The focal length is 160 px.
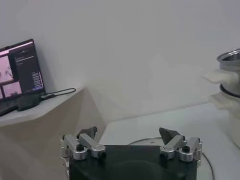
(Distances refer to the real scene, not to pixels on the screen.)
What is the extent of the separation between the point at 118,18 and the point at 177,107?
17.97 inches

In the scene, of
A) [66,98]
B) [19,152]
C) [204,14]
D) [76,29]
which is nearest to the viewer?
[66,98]

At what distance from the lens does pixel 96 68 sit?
0.73 meters

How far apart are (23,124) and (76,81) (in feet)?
1.32

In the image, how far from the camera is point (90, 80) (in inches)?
29.53

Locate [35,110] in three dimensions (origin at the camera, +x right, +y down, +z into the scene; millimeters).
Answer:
(-247, 59, 471)

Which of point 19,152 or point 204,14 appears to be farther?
point 19,152

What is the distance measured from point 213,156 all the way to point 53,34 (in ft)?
2.48

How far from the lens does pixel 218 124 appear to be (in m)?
0.50

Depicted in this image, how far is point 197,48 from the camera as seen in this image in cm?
63.8

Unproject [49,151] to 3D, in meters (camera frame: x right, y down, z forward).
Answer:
(-0.386, 0.338, 0.881)

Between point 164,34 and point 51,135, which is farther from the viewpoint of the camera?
point 51,135

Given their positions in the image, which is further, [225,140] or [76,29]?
[76,29]

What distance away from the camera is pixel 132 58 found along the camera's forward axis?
692mm

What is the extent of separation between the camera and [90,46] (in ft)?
2.34

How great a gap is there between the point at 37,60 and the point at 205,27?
72.6 cm

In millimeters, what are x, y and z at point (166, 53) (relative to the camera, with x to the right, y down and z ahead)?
(193, -151, 663)

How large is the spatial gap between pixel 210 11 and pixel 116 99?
52.4 centimetres

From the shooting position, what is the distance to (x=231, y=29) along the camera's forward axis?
0.60 metres

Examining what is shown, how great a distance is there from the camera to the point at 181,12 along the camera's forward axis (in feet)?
2.03

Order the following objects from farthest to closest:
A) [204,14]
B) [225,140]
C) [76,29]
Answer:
1. [76,29]
2. [204,14]
3. [225,140]

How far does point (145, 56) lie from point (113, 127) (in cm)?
33.8

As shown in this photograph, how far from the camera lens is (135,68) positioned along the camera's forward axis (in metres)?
0.70
